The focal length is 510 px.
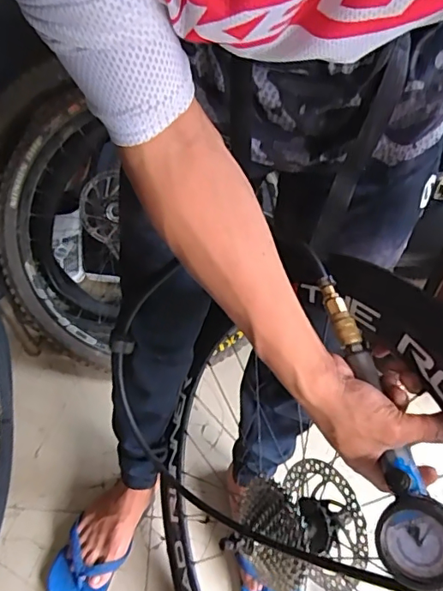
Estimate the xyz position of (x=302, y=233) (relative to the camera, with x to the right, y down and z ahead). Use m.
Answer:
(0.091, -0.070, 0.588)

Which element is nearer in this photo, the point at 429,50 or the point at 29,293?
the point at 429,50

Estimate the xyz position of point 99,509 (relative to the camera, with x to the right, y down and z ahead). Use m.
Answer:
(-0.219, 0.385, 0.889)

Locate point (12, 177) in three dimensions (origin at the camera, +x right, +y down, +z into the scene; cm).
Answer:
(-43.3, -24.4, 101.4)

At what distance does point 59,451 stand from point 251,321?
78.0cm

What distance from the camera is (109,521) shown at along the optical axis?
86.8 cm

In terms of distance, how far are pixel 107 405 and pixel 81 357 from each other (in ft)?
0.42

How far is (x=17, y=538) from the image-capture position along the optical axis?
88.1 cm

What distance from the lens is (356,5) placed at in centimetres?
29.3

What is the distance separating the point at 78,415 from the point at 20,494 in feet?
0.70

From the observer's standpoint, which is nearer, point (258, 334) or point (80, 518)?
point (258, 334)

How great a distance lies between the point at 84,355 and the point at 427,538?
901 millimetres

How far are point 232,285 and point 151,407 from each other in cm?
42.6

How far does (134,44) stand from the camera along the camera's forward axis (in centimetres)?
29.3

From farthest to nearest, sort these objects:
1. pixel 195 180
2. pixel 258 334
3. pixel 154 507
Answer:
pixel 154 507
pixel 258 334
pixel 195 180

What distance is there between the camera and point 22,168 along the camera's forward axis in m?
1.02

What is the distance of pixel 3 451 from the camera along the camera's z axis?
92.7 centimetres

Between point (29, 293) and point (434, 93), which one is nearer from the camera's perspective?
point (434, 93)

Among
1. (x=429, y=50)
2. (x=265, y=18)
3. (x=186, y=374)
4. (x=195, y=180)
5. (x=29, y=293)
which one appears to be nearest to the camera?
(x=265, y=18)

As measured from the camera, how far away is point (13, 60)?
1.13 metres

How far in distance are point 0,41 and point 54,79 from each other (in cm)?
19.7

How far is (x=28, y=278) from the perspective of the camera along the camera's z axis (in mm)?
1075

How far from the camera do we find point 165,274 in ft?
2.08
